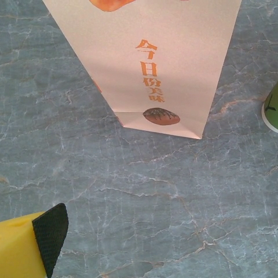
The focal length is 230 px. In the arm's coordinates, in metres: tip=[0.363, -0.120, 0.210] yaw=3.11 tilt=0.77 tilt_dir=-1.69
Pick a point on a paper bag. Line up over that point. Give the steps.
Paper bag: at (154, 64)
Going straight down, the gripper lands at: (161, 217)
Error right in the picture ≈ -0.008 m
Error up in the picture ≈ 0.110 m
Picture right, in the arm's axes = (cos(yaw), sin(yaw)) = (cos(3.11), sin(3.11)) = (-1.000, 0.032)
Picture up, in the arm's axes = (-sin(yaw), cos(yaw)) = (-0.032, -1.000)
Move = error right * picture right + error up * picture up = -0.008 * (-1.000, 0.032) + 0.110 * (-0.032, -1.000) = (0.004, -0.110) m
New position = tip + move = (0.363, -0.120) + (0.004, -0.110) = (0.367, -0.230) m
Distance to move = sqrt(0.004^2 + (-0.110)^2) = 0.110 m
Already lined up (within 0.02 m)? 0.110 >= 0.02, so no
